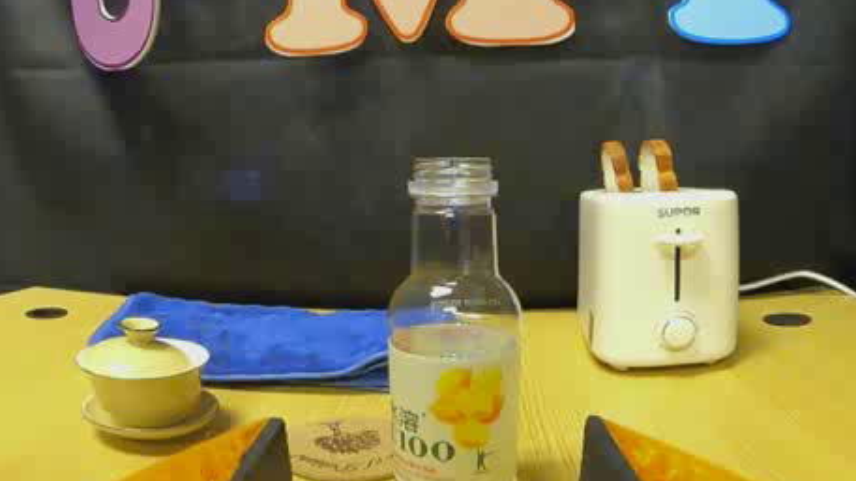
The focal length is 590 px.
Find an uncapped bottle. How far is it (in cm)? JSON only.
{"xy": [457, 352], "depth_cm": 24.1}
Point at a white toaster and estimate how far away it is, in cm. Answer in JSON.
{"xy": [662, 274], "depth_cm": 45.1}
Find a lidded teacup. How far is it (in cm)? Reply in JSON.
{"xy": [145, 382], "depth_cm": 30.1}
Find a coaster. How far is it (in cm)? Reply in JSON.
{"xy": [339, 448], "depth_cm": 32.8}
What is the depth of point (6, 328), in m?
0.520
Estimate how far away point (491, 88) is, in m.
0.695
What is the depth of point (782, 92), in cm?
65.9
